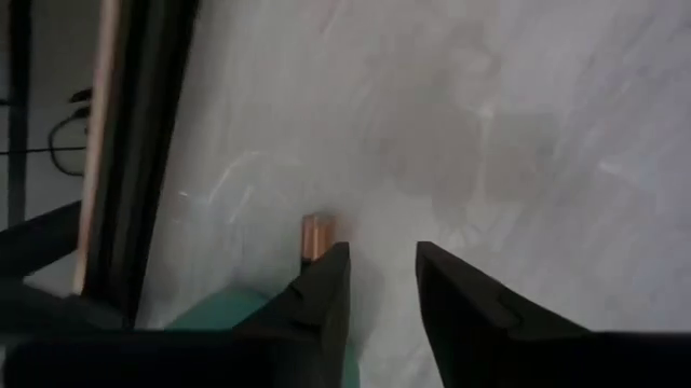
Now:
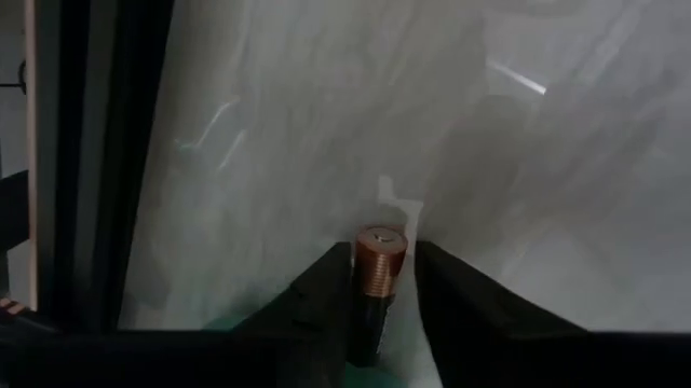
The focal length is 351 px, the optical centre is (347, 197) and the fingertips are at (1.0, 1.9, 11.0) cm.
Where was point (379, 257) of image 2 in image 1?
[315, 231]
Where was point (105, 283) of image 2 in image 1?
[130, 278]
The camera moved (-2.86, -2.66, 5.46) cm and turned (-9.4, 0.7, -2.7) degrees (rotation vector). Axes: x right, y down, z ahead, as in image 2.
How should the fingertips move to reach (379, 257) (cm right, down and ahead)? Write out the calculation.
In image 1: (315, 231)
Lens distortion: small
Without the rotation = (315, 231) rotated by (9.4, -0.7, 2.7) degrees = (311, 172)
Disparity in y = 172 - 257 = -85 px
Pixels from centre = 172 - 197 = -25 px
Depth = (focal length · move down - pixels from centre · move ahead) / disparity = (351 · (-2.66) - (-25) · 5.46) / (-85) = (-933.66 - (-136.5)) / (-85) = -797.16 / (-85) = 9.4 cm
Right of the camera = (x - centre x) · depth / focal length = (379 - 347) · 9.4 / 351 = 0.9 cm
Down from the camera = (y - centre y) · depth / focal length = (257 - 197) · 9.4 / 351 = 1.6 cm
From the fingertips = (right, down, depth) - fingertips = (0.9, 1.6, 9.4) - (1.0, 1.9, 11.0) = (-0.1, -0.3, -1.6) cm
If I closed now, would that point be between the fingertips? yes
